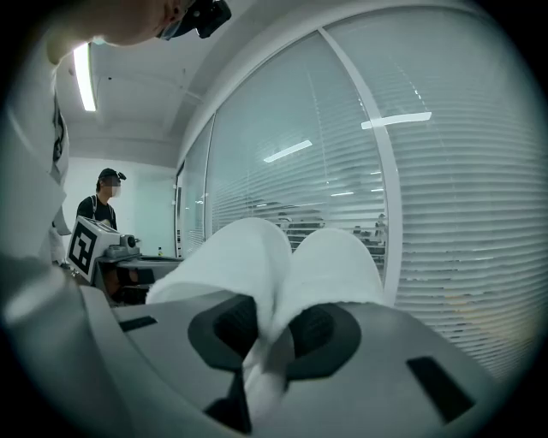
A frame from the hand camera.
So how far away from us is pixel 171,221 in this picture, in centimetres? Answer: The camera is 220.1 centimetres from pixel 171,221.
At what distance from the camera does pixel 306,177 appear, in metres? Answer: It's roughly 0.396 metres from the lens.
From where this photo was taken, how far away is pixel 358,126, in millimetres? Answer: Looks like 282 millimetres.
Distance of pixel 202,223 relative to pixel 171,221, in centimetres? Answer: Just about 200.0 centimetres.
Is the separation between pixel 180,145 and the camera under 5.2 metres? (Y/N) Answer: Y
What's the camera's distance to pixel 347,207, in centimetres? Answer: 31.9 centimetres, roughly.
